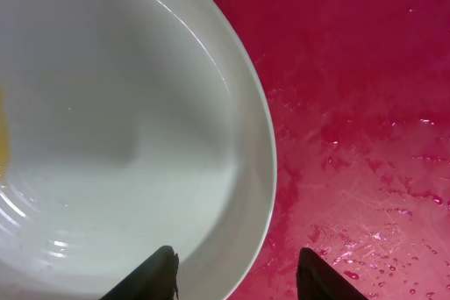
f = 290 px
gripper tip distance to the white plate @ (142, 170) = 6.4 centimetres.
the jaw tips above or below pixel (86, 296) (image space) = Above.
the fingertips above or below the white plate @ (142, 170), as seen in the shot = Below.
